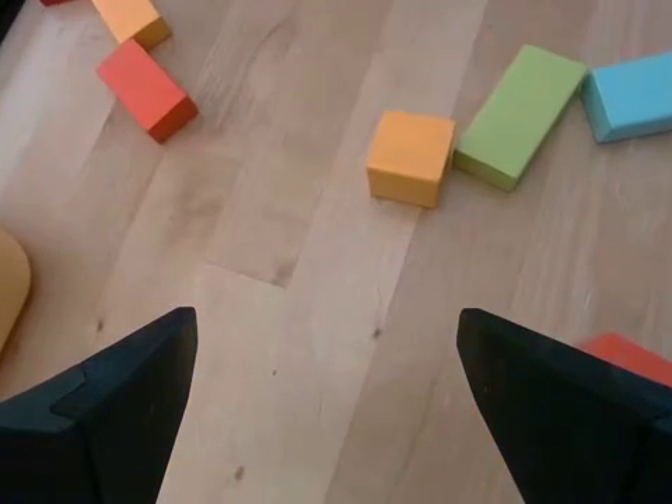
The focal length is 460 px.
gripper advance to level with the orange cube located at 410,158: 9 cm
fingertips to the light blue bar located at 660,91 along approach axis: 10 cm
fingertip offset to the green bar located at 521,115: right 9 cm / up 5 cm / forward 10 cm
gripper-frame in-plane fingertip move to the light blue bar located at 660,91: right 14 cm / up 6 cm
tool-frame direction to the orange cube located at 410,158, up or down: up
